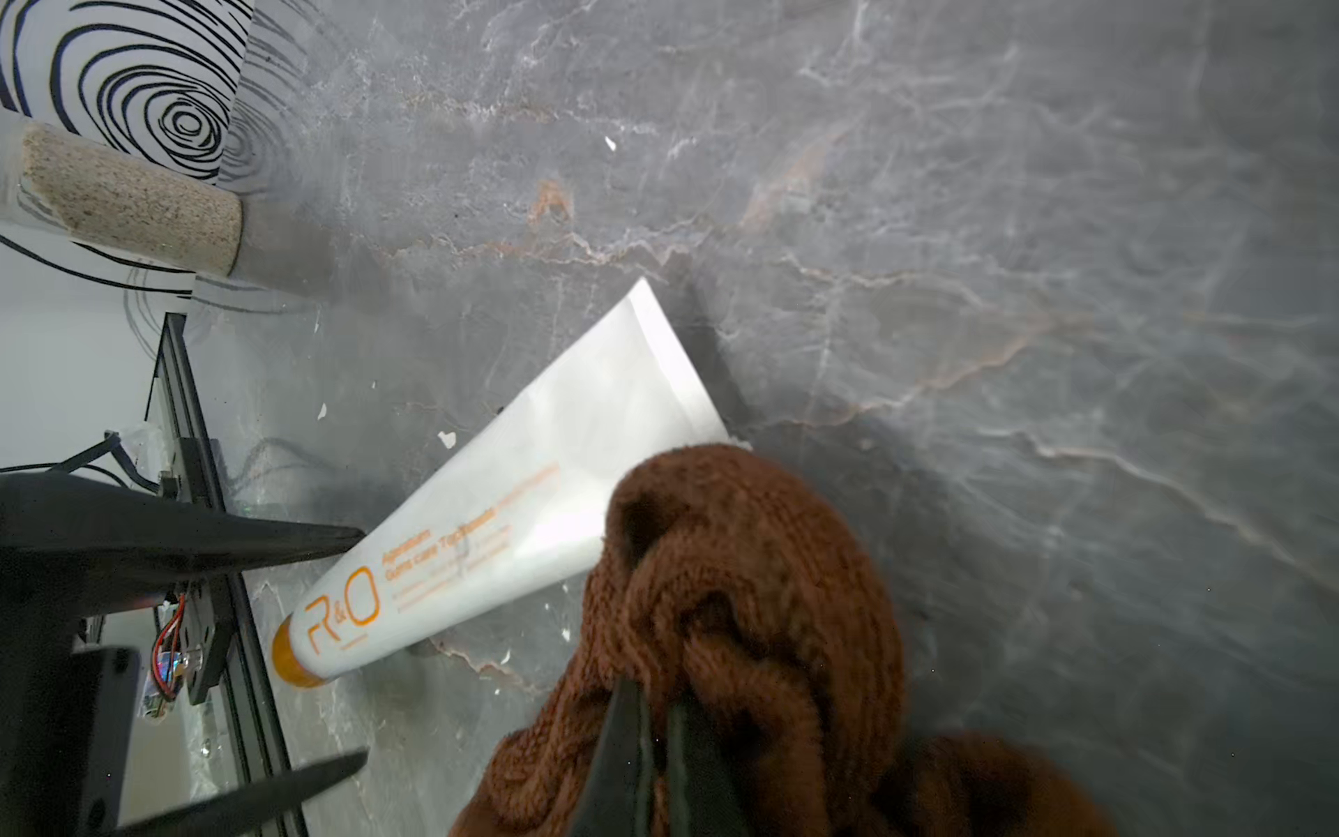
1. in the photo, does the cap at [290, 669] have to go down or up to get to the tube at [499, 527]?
up
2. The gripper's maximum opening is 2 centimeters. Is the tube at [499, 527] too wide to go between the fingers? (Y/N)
Y
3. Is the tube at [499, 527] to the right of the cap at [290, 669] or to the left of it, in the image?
right
